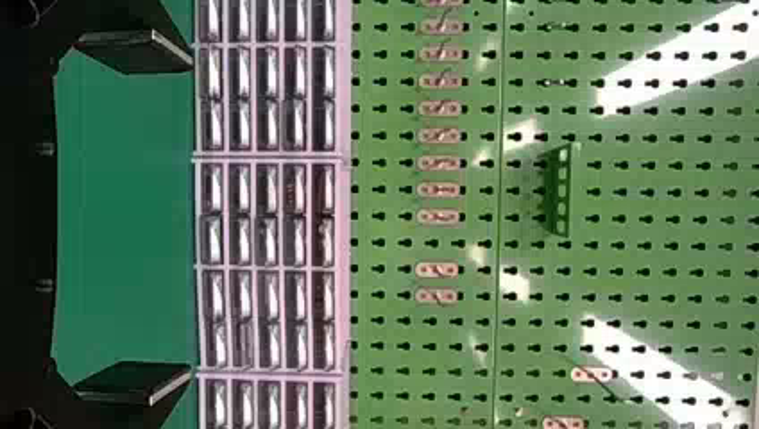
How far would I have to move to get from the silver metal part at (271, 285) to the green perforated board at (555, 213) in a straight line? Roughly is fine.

50cm

